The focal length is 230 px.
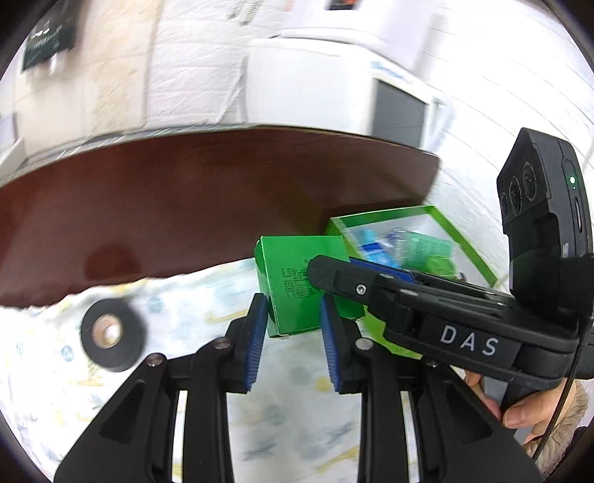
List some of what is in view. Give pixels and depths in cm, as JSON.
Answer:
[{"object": "pale patterned cloth", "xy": [167, 328], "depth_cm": 19.6}, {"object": "black tape roll", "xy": [111, 334], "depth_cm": 15.4}, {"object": "dark wooden table", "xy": [208, 193], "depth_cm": 17.5}]

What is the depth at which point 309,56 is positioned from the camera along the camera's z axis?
26.8cm

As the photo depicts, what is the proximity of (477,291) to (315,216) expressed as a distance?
194 mm

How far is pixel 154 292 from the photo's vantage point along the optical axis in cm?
20.0

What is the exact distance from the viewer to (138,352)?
0.513 feet

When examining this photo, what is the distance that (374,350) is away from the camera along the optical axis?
0.240ft

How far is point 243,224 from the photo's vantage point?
0.22 m

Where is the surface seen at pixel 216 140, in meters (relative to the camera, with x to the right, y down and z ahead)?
(-0.060, -0.075, 0.147)

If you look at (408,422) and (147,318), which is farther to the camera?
(147,318)

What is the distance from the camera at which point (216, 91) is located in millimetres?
525

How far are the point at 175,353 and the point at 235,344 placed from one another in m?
0.16

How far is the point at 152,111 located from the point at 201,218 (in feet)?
1.79

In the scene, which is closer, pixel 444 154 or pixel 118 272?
pixel 118 272

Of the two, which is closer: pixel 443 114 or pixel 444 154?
pixel 443 114

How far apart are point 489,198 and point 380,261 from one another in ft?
0.88

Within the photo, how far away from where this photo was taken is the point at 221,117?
0.60 m

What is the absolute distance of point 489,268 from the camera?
31.6 cm

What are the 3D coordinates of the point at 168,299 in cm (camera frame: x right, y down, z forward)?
(-14.1, 6.2, 21.4)
